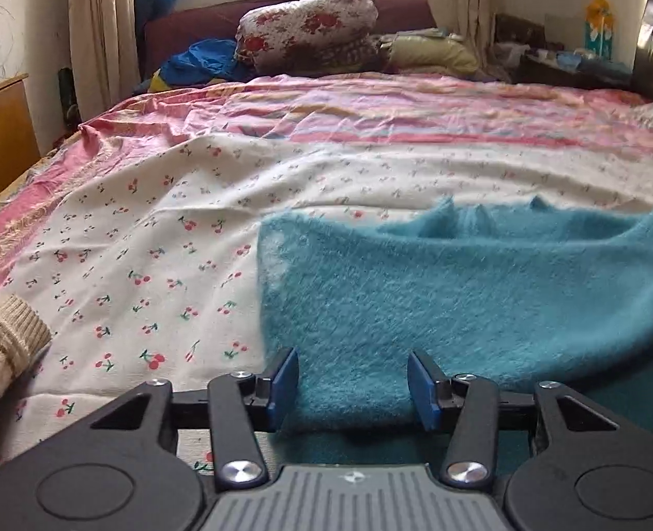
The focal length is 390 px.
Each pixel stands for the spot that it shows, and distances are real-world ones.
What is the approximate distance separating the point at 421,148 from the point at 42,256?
0.503m

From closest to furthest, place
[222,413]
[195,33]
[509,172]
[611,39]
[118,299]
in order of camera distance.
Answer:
[222,413] < [118,299] < [509,172] < [611,39] < [195,33]

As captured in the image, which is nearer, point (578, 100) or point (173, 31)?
point (578, 100)

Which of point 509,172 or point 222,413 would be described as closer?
point 222,413

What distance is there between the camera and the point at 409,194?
0.393 meters

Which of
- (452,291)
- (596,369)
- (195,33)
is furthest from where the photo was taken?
(195,33)

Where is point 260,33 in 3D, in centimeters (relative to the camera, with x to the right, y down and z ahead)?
(-28.4, -93.6, 134.9)

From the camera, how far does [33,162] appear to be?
1014 mm

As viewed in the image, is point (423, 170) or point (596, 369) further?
point (423, 170)

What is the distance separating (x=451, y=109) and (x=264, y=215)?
50.2 centimetres

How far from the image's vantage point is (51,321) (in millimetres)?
259

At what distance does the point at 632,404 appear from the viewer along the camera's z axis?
0.505ft

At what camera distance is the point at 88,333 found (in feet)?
0.776

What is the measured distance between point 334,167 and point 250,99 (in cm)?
48.4

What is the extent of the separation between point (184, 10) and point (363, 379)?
230.5cm

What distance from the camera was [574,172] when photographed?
0.452m

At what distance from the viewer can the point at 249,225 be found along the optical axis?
0.354 m

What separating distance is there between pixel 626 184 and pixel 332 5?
1375 millimetres

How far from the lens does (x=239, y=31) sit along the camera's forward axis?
4.664 feet

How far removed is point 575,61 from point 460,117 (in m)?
1.084

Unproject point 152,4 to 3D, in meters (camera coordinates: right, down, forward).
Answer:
(-1.012, -1.459, 1.641)

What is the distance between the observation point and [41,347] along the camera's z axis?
221 millimetres

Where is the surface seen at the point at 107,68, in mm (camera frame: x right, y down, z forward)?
(-1183, -1040, 1614)
